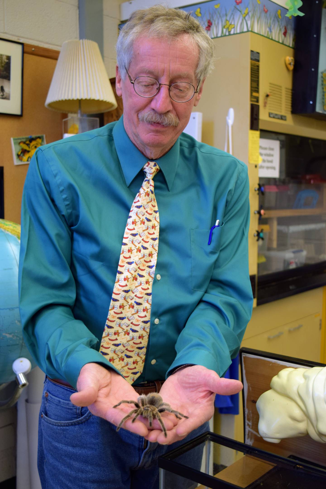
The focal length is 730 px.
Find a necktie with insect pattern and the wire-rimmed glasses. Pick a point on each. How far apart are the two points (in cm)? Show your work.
Necktie with insect pattern: at (135, 284), depth ~ 157.4 cm
Wire-rimmed glasses: at (154, 88), depth ~ 151.5 cm
Difference in the image plane ~ 41.3 cm
Depth difference = 157.4 - 151.5 = 5.9 cm
Total distance = sqrt(difference in the image plane**2 + depth difference**2) = sqrt(41.3**2 + 5.9**2) = 41.7 cm
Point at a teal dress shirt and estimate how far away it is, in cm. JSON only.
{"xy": [93, 249], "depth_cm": 155.0}
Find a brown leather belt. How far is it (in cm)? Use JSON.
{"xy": [137, 388], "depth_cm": 160.7}
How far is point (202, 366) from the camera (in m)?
1.439
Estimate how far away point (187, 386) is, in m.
1.449
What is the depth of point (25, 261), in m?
1.509
